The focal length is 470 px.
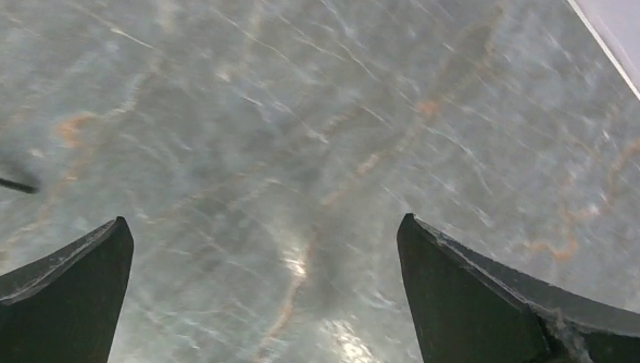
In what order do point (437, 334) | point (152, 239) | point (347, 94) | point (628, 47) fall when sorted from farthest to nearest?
1. point (628, 47)
2. point (347, 94)
3. point (152, 239)
4. point (437, 334)

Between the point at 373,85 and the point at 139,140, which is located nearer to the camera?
the point at 139,140

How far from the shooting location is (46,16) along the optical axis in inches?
8.75

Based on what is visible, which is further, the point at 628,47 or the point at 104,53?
the point at 628,47

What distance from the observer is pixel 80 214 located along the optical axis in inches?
8.54

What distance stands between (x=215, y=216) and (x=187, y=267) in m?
0.028

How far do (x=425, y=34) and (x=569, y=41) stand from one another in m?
0.080

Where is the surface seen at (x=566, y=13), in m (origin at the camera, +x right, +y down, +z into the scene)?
(0.133, -0.091, 0.268)

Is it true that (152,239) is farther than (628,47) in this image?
No

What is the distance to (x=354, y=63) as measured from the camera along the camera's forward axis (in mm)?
246

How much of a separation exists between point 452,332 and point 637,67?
0.770ft

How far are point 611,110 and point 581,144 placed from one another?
2.6 cm

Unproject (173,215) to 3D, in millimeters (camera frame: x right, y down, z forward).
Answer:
(-72, 17, 224)

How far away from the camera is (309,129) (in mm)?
239

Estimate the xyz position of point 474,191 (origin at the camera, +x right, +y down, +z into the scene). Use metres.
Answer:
(0.078, 0.005, 0.250)

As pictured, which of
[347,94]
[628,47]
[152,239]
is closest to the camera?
[152,239]

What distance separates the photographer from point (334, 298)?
23.3 centimetres

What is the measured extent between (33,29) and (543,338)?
251mm

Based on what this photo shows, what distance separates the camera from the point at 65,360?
96 mm

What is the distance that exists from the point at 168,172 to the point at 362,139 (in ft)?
0.323

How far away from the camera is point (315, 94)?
24.1 centimetres

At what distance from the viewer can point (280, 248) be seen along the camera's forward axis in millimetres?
231

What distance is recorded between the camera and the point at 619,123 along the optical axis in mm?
267
